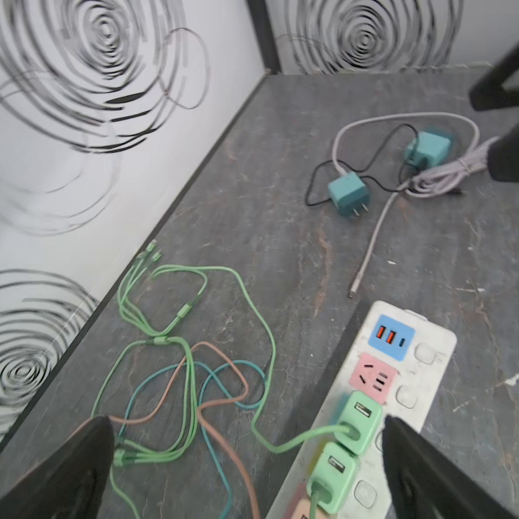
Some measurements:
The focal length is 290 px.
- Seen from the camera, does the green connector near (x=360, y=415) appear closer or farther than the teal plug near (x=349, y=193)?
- closer
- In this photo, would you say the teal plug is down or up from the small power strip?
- up
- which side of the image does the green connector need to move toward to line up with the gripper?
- left
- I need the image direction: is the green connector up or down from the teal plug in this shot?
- down
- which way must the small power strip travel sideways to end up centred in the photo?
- left
